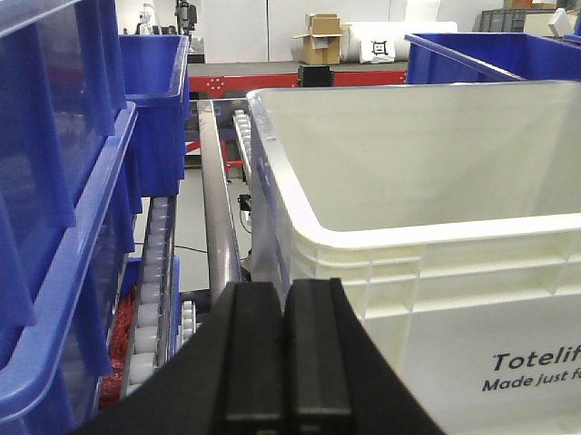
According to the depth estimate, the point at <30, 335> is 9.4 inches from the camera.
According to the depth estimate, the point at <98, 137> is 17.9 inches from the camera.
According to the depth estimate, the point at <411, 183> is 20.8 inches from the camera.
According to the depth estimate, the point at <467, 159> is 20.8 inches from the camera.
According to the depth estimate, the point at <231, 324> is 3.9 inches from the camera.
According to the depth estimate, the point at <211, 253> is 22.7 inches from the camera.
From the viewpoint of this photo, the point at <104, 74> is 18.5 inches away.
